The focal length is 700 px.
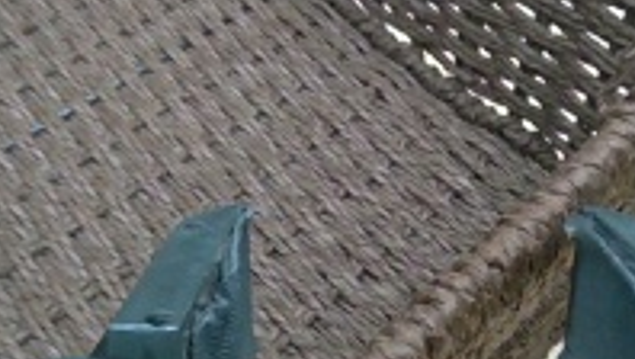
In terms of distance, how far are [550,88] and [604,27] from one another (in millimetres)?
26

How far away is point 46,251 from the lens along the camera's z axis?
221mm

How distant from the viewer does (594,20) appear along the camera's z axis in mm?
215

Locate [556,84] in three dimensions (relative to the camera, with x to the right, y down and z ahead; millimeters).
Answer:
(79, -31, 228)

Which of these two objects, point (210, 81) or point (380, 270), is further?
point (210, 81)

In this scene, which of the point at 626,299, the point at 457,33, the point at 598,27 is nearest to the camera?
the point at 626,299

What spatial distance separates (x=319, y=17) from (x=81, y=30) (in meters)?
0.094

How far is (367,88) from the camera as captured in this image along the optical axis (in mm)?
263

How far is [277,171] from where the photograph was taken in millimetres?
239

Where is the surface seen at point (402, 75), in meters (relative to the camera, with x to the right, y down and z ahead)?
(0.033, -0.040, 0.268)

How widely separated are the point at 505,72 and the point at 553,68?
0.018m

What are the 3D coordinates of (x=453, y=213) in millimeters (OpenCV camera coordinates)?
(46, 11, 232)

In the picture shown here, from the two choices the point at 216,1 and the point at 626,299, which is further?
the point at 216,1

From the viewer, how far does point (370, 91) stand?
0.263m

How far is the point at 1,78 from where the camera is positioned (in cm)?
26.6

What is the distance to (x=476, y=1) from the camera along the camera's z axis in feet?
0.795

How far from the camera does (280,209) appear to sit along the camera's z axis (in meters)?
0.230

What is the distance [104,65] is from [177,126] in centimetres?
4.4

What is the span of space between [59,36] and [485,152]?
0.170 m

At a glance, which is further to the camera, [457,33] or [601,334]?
[457,33]

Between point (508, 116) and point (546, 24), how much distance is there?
0.114 feet

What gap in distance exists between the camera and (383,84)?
0.264 metres

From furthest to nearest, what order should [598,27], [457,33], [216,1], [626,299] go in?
[216,1]
[457,33]
[598,27]
[626,299]
